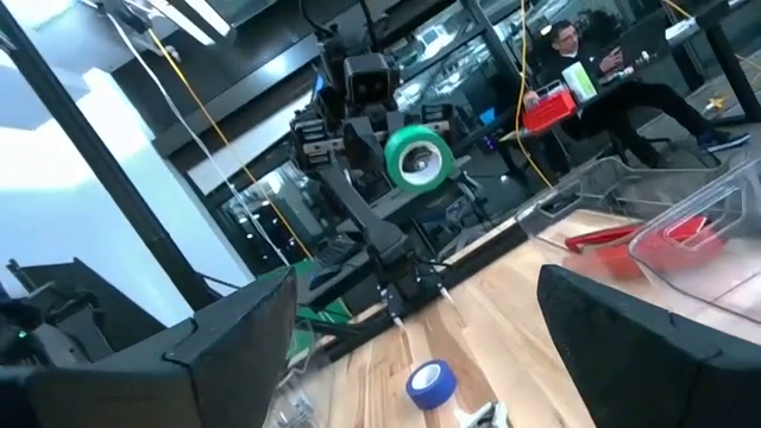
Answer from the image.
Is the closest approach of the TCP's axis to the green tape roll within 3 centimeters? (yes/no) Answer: Yes.
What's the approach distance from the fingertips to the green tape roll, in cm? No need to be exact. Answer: 26 centimeters.
